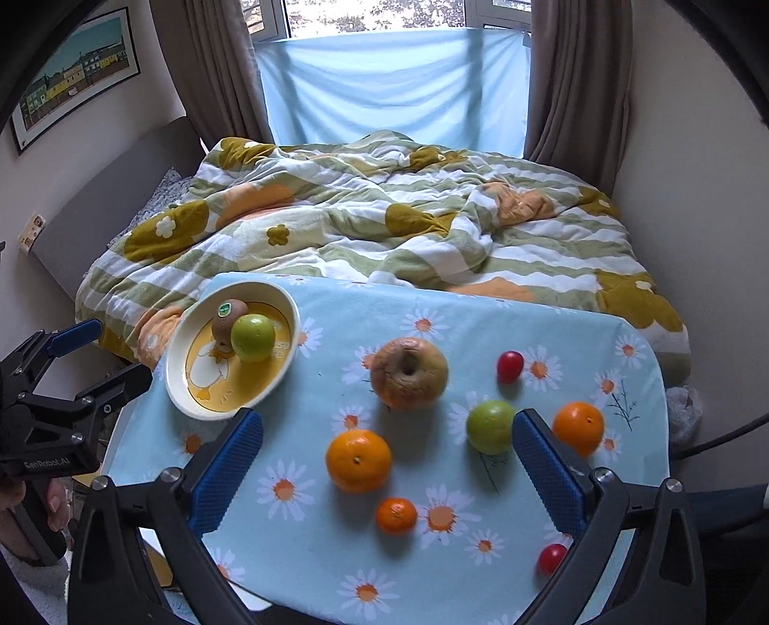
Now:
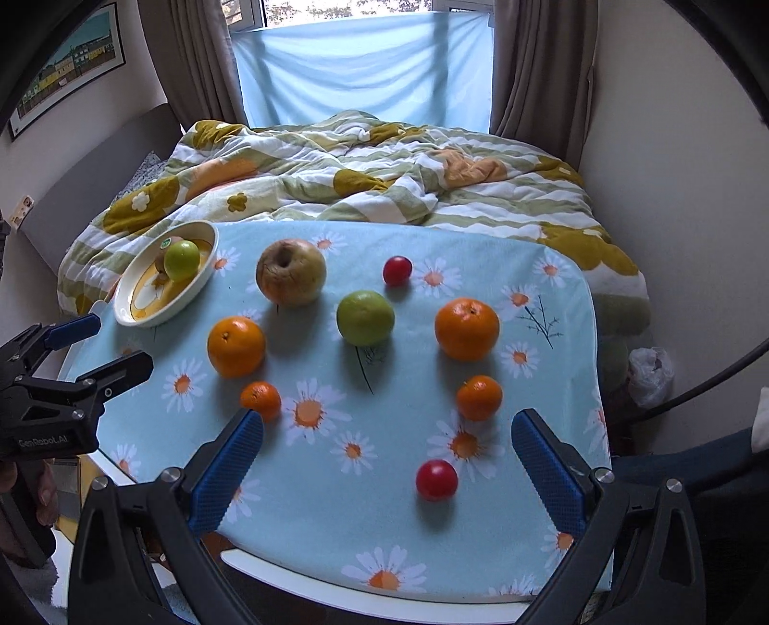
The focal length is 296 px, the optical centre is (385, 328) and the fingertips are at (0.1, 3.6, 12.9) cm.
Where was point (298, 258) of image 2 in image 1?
[427, 368]
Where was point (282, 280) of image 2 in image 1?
[412, 393]
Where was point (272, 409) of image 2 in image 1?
[411, 524]
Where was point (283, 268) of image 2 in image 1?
[410, 377]
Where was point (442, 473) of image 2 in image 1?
[559, 554]
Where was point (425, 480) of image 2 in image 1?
[546, 561]
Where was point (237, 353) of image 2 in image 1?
[370, 477]
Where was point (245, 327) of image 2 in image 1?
[368, 441]
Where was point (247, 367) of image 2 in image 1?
[376, 483]
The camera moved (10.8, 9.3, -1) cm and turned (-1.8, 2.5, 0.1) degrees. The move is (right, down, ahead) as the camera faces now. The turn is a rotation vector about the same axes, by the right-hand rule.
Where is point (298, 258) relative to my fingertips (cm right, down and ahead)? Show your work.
Same point in image 1: (427, 368)
Lens distortion: small
Without the rotation = (427, 368) rotated by (1.8, -2.5, -0.1) degrees = (414, 358)
Parallax in x = 414 - 298 = 116 px
Pixels from centre = 414 - 385 = 29 px
Depth = (focal length × move right - pixels from centre × move ahead) / parallax = (296 × 10.8 - 29 × (-1)) / 116 = (3196.8 - (-29)) / 116 = 3225.8 / 116 = 27.8 cm
Right of the camera ≈ -8.6 cm
Down from the camera ≈ -7.0 cm
From the fingertips = (right, down, depth) - fingertips = (-8.6, -7.0, 27.8) - (0.1, 3.6, 12.9) = (-8.7, -10.6, 14.9) cm
Between the fingers? no
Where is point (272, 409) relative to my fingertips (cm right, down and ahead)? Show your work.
Same point in image 1: (411, 524)
Lens distortion: too large to triangulate
Depth by eye ≈ 22.7 cm
Right of the camera ≈ -9.4 cm
Down from the camera ≈ 6.7 cm
From the fingertips = (right, down, depth) - fingertips = (-9.4, 6.7, 22.7) - (0.1, 3.6, 12.9) = (-9.5, 3.1, 9.8) cm
Between the fingers? no
